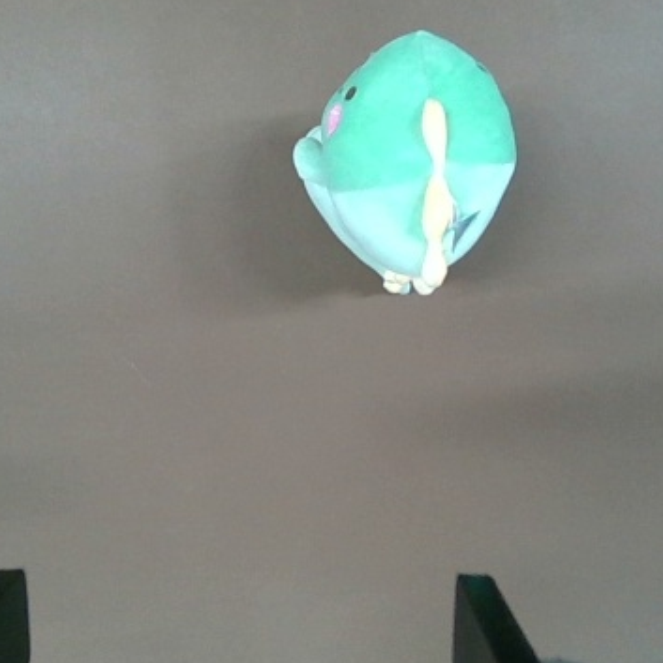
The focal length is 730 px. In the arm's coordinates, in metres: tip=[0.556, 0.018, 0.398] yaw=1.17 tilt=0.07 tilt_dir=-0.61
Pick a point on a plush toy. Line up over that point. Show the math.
Plush toy: pixel (406, 164)
Where the gripper would land: (283, 310)
Gap right in the image ≈ 0.066 m
Gap up in the image ≈ 0.102 m
Image right, in the arm's axes = (cos(yaw), sin(yaw)) = (cos(1.17), sin(1.17)) = (0.390, 0.921)
Image up, in the arm's axes = (-sin(yaw), cos(yaw)) = (-0.921, 0.390)
Move = gap right · image right + gap up · image up = 0.066 · (0.390, 0.921) + 0.102 · (-0.921, 0.390) = (-0.068, 0.101) m
New position = tip + move = (0.556, 0.018) + (-0.068, 0.101) = (0.488, 0.119) m
Distance to move = √((-0.068)² + 0.101²) = 0.122 m
Lined up to begin with (within 0.02 m)? 0.122 ≥ 0.02, so no
